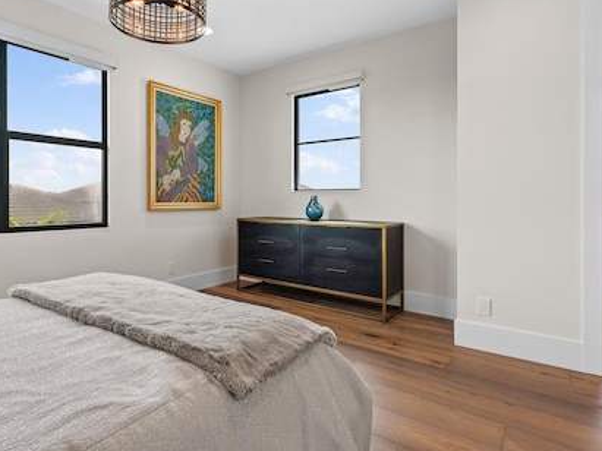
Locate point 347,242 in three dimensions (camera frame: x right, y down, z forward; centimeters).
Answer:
(39, 14, 356)

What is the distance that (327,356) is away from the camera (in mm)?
1366

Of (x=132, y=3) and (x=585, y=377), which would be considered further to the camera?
(x=585, y=377)

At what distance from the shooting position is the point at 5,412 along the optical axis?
0.78 m

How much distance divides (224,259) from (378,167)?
206cm

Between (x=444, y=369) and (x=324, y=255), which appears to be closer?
(x=444, y=369)

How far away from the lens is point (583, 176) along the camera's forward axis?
8.27 ft

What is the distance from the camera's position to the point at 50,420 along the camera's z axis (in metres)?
0.76

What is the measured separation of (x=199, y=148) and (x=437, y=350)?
296 centimetres

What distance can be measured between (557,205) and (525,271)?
0.46 metres

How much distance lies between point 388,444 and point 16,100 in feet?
10.7

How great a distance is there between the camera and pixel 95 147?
3.14 m

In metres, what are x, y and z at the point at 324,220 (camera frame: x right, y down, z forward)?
(0.22, -0.07, 4.10)

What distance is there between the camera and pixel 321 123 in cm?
420

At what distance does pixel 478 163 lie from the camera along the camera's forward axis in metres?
2.83

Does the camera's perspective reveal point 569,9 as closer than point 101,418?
No

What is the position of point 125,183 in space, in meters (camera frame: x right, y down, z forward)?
(-1.65, -0.40, 3.37)

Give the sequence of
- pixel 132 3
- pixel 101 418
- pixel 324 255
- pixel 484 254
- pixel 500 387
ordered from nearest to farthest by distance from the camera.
pixel 101 418
pixel 132 3
pixel 500 387
pixel 484 254
pixel 324 255

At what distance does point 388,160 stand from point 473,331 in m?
1.67

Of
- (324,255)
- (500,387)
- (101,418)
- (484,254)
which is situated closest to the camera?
(101,418)

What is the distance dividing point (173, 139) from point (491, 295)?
10.1 ft

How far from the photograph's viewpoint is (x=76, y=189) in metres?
3.05

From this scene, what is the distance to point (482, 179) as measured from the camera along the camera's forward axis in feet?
9.27
